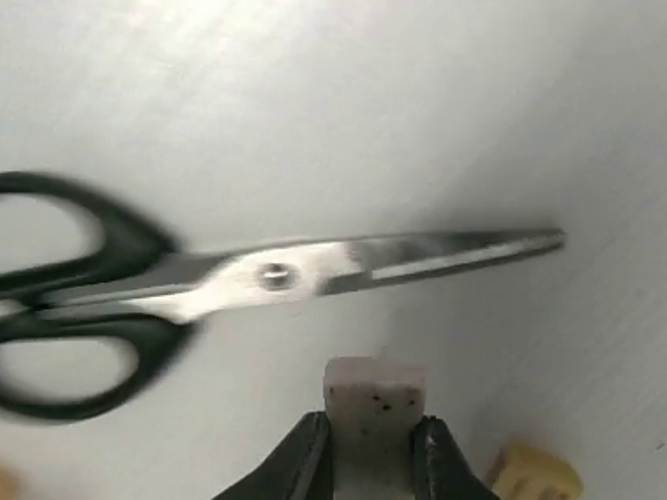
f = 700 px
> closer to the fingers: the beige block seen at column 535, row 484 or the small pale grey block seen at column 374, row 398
small pale grey block
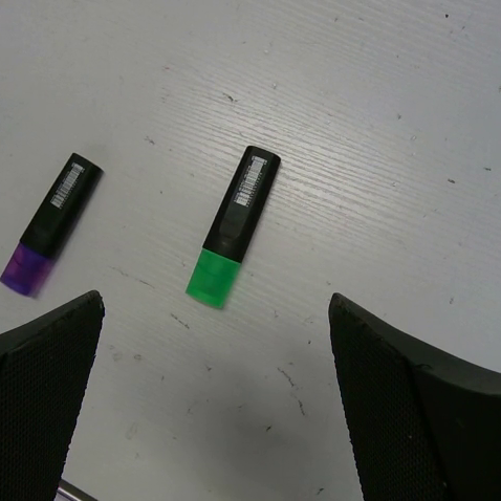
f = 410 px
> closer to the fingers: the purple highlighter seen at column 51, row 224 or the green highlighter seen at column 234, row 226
green highlighter
